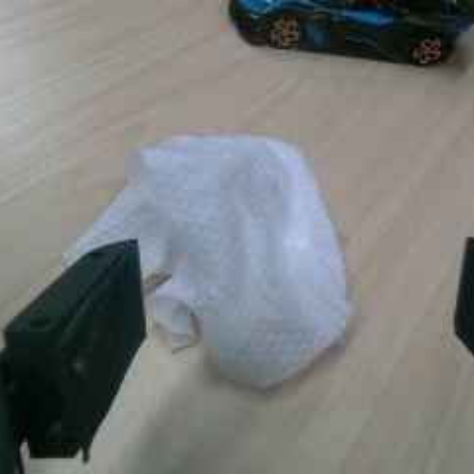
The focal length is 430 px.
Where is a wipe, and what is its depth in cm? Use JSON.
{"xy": [245, 267], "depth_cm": 14.0}
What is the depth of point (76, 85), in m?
0.21
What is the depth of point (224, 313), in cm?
13.7
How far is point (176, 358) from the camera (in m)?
0.14
